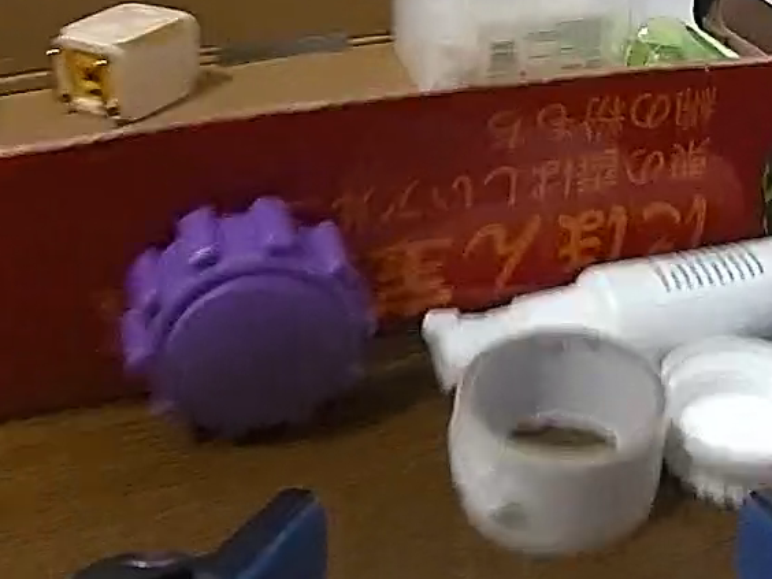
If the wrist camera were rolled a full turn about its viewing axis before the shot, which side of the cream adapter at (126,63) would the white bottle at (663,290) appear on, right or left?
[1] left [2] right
[2]
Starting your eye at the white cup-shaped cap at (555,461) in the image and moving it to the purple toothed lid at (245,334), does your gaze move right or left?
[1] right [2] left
[2]
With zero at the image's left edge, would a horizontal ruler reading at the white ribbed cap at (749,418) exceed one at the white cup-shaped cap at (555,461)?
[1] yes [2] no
[1]
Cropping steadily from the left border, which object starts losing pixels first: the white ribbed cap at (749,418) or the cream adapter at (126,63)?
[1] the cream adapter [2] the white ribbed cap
[1]
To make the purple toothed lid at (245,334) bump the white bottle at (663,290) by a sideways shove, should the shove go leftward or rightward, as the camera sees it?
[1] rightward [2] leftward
[1]
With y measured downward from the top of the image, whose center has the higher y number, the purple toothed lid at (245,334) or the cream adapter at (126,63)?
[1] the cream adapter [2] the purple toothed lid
[2]
